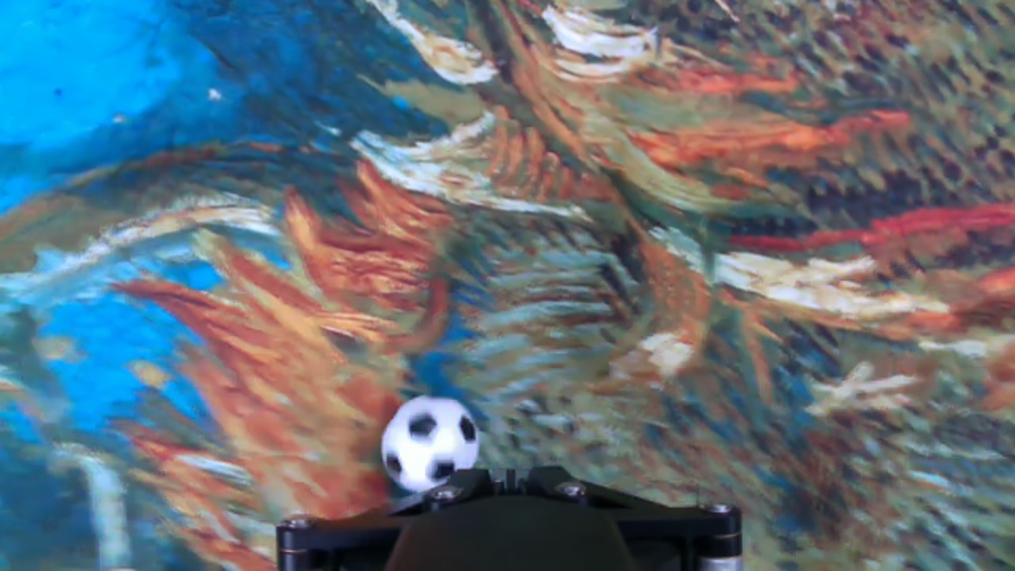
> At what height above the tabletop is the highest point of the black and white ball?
2.8 cm
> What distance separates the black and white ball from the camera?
26.1 cm
